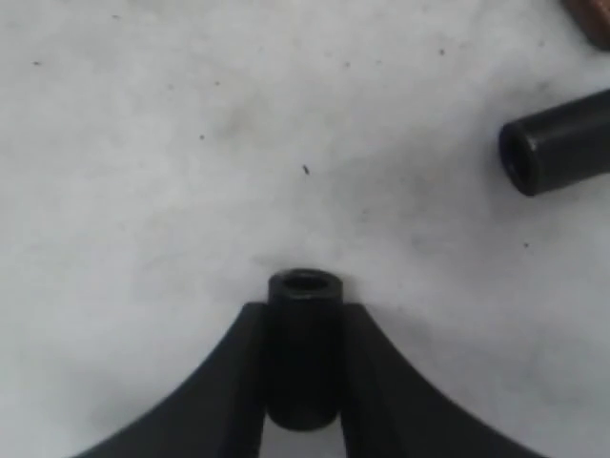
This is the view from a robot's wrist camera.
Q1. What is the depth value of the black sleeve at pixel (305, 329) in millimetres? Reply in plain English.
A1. The black sleeve at pixel (305, 329) sits 101 millimetres from the camera.

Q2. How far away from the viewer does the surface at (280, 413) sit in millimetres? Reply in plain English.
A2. Measured from the camera, the surface at (280, 413) is 106 millimetres away.

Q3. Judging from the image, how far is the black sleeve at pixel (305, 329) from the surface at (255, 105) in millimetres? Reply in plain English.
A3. In the real scene, the black sleeve at pixel (305, 329) and the surface at (255, 105) are separated by 53 millimetres, point to point.

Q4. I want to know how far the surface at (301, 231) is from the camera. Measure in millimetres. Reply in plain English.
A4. The surface at (301, 231) is at a depth of 116 millimetres.

